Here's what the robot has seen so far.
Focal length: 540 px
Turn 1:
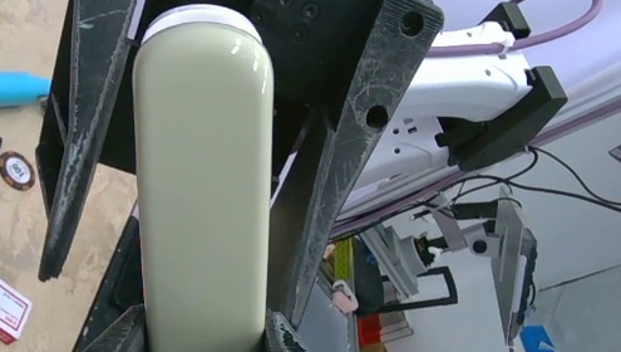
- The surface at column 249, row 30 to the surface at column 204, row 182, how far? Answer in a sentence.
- Between the surface at column 249, row 30 and the surface at column 204, row 182, the distance is 1.2 in.
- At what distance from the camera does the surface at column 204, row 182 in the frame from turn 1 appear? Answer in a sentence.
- The z-distance from the camera to the surface at column 204, row 182 in the frame from turn 1 is 4.3 in.
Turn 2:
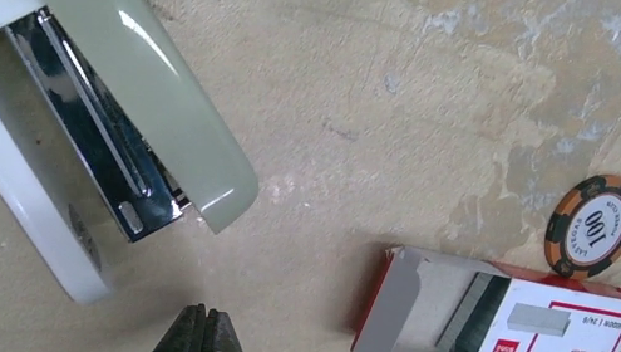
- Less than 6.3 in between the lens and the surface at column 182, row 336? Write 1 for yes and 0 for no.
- 1
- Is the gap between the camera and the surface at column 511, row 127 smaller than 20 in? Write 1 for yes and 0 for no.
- 1
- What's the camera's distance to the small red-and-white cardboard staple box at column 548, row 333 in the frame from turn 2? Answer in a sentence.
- In camera coordinates, the small red-and-white cardboard staple box at column 548, row 333 in the frame from turn 2 has a depth of 7.7 in.
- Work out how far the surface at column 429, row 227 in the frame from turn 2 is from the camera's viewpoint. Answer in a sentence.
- Relative to the camera, the surface at column 429, row 227 in the frame from turn 2 sits at a depth of 7.1 in.
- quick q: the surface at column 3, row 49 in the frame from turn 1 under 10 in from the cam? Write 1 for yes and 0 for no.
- 0
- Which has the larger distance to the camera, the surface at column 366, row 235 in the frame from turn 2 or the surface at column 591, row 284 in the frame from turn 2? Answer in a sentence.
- Of the pair the surface at column 366, row 235 in the frame from turn 2 and the surface at column 591, row 284 in the frame from turn 2, the one farther out is the surface at column 591, row 284 in the frame from turn 2.
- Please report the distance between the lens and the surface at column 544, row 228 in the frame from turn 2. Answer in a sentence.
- The estimated depth of the surface at column 544, row 228 in the frame from turn 2 from the camera is 8.0 in.
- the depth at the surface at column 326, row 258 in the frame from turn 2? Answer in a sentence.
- The distance from the camera to the surface at column 326, row 258 in the frame from turn 2 comes out to 6.6 in.
